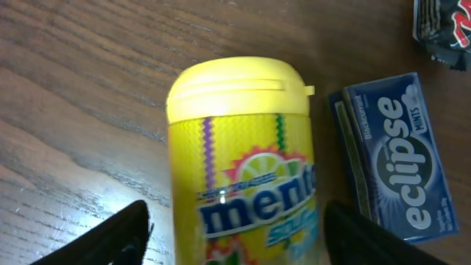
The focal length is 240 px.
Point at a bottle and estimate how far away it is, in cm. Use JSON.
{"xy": [246, 212], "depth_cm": 7.6}
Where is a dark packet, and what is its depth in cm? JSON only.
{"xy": [442, 15], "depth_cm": 12.2}
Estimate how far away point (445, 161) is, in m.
0.133
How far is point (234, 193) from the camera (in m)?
0.076
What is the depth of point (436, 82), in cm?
13.6
